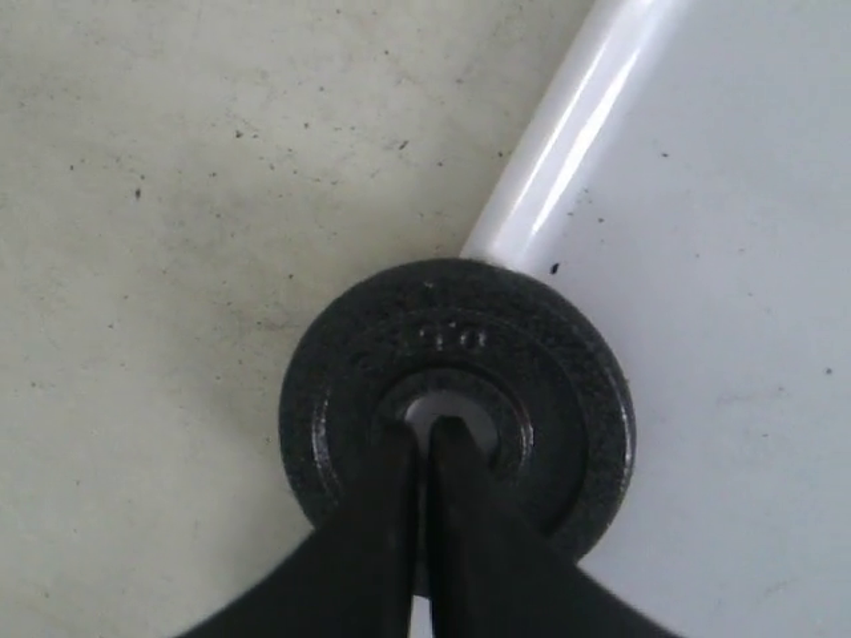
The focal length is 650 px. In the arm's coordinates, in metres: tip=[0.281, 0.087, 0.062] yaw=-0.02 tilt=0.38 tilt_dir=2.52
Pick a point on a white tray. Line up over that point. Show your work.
White tray: at (745, 239)
Where the gripper would land: (473, 393)
Gap right in the image ≈ 0.061 m
Gap up in the image ≈ 0.039 m
Image right, in the arm's axes = (cos(yaw), sin(yaw)) = (cos(-0.02), sin(-0.02)) = (1.000, -0.020)
Image up, in the arm's axes = (-sin(yaw), cos(yaw)) = (0.020, 1.000)
Move = gap right × image right + gap up × image up = 0.061 × (1.000, -0.020) + 0.039 × (0.020, 1.000) = (0.062, 0.038) m
New position = tip + move = (0.281, 0.087) + (0.062, 0.038) = (0.343, 0.125) m
Distance to move = √(0.062² + 0.038²) = 0.073 m
Lined up already (within 0.02 m)? 0.073 ≥ 0.02, so no
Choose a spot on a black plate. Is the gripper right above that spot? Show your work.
Black plate: at (532, 360)
Where the gripper would land: (473, 393)
Gap right in the image ≈ 0.014 m
Gap up in the image ≈ 0.009 m
Image right, in the arm's axes = (cos(yaw), sin(yaw)) = (cos(-0.02), sin(-0.02)) = (1.000, -0.020)
Image up, in the arm's axes = (-sin(yaw), cos(yaw)) = (0.020, 1.000)
Move = gap right × image right + gap up × image up = 0.014 × (1.000, -0.020) + 0.009 × (0.020, 1.000) = (0.014, 0.009) m
New position = tip + move = (0.281, 0.087) + (0.014, 0.009) = (0.295, 0.096) m
Distance to move = √(0.014² + 0.009²) = 0.017 m
Lined up (within 0.02 m)? 0.017 < 0.02, so yes
